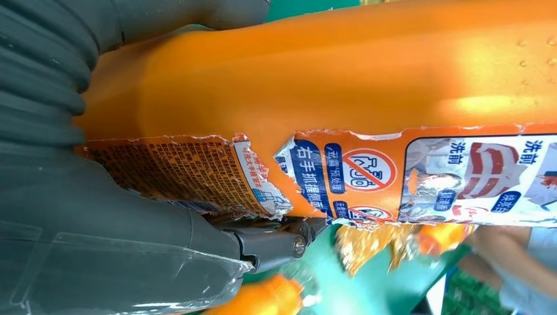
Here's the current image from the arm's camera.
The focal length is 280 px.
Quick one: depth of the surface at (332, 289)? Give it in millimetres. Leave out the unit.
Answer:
449
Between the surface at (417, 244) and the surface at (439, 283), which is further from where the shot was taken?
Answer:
surface at (439, 283)
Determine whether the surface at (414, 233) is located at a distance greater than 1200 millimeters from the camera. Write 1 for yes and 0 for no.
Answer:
0
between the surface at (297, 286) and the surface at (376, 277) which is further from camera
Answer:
surface at (376, 277)
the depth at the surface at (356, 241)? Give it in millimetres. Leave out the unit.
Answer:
425
